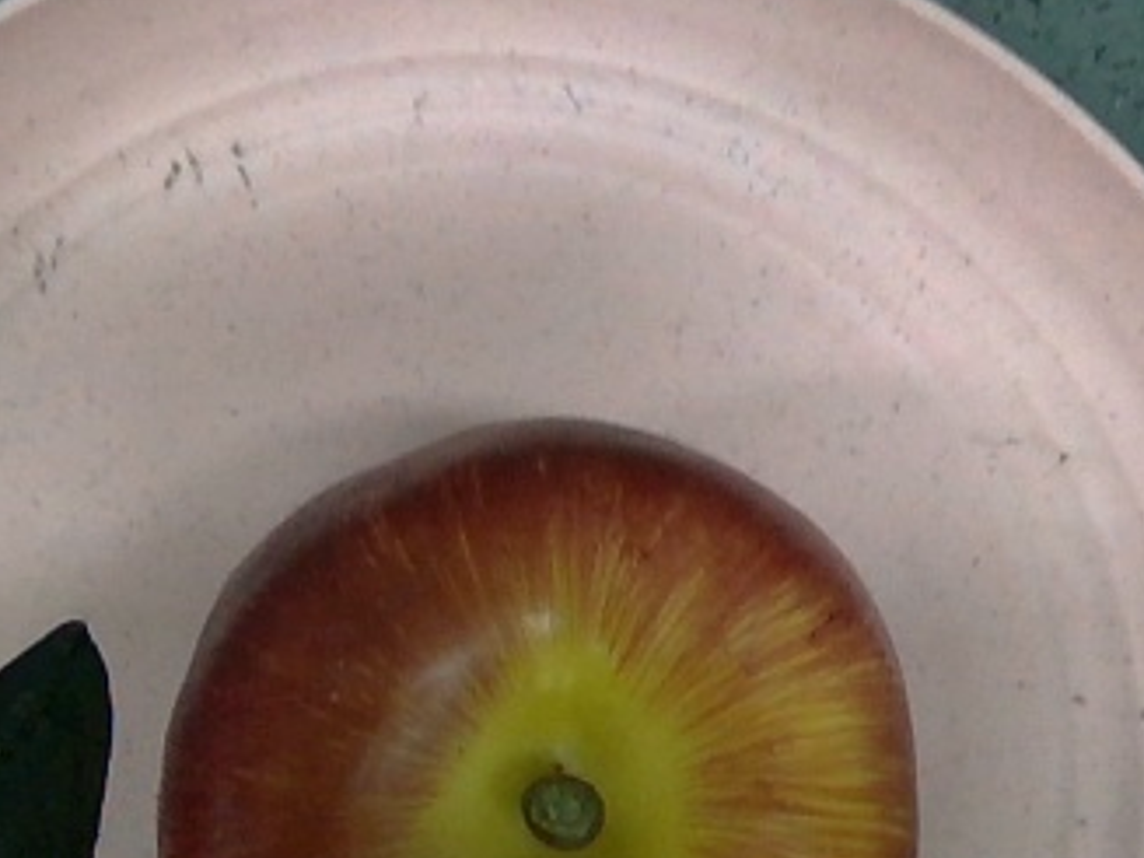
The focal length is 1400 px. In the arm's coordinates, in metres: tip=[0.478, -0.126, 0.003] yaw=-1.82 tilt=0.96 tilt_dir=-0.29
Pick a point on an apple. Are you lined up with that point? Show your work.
Apple: at (537, 775)
Spot straight below the gripper: (654, 726)
Offset right in the picture ≈ -0.010 m
Offset up in the picture ≈ -0.005 m
Picture right, in the arm's axes = (cos(yaw), sin(yaw)) = (cos(-1.82), sin(-1.82)) = (-0.247, -0.969)
Picture up, in the arm's axes = (-sin(yaw), cos(yaw)) = (0.969, -0.247)
Move = offset right × picture right + offset up × picture up = -0.010 × (-0.247, -0.969) + (-0.005) × (0.969, -0.247) = (-0.002, 0.011) m
Target = tip + move = (0.478, -0.126) + (-0.002, 0.011) = (0.476, -0.115) m
Distance to move = √((-0.002)² + 0.011²) = 0.011 m
Lined up (within 0.02 m)? 0.011 < 0.02, so yes
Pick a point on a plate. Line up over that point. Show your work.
Plate: at (320, 180)
Spot straight below the gripper: (654, 726)
Offset right in the picture ≈ -0.039 m
Offset up in the picture ≈ 0.089 m
Picture right, in the arm's axes = (cos(yaw), sin(yaw)) = (cos(-1.82), sin(-1.82)) = (-0.247, -0.969)
Picture up, in the arm's axes = (-sin(yaw), cos(yaw)) = (0.969, -0.247)
Move = offset right × picture right + offset up × picture up = -0.039 × (-0.247, -0.969) + 0.089 × (0.969, -0.247) = (0.096, 0.016) m
Target = tip + move = (0.478, -0.126) + (0.096, 0.016) = (0.574, -0.110) m
Distance to move = √(0.096² + 0.016²) = 0.097 m
Lined up already (within 0.02 m)? 0.097 ≥ 0.02, so no
